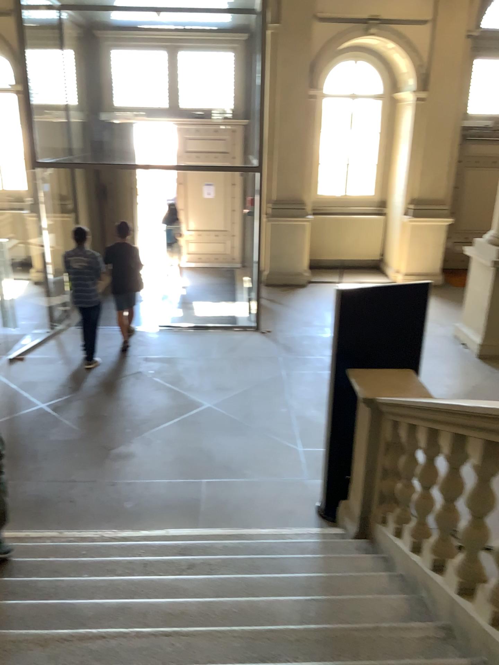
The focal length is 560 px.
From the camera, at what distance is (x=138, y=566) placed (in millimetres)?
3150

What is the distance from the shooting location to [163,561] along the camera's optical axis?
3.25m

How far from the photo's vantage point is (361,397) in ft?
11.7

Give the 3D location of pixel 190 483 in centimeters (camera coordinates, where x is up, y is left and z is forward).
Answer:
(-132, 49, 466)

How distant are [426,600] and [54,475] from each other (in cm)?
333

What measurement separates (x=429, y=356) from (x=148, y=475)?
2.54 metres

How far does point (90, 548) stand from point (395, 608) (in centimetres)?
186

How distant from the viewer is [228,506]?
14.2 ft

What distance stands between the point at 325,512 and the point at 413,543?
4.08 feet

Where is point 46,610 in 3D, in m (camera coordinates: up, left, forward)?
(-1.32, 0.93, 2.57)

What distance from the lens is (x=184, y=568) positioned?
311 cm

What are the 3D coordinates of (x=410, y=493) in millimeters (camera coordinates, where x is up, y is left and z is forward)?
(-960, -925, 3168)

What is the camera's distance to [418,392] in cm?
343

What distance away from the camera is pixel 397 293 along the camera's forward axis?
3.88 m

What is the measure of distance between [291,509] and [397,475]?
1214mm

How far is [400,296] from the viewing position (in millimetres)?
3873

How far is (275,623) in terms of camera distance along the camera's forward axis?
2383mm
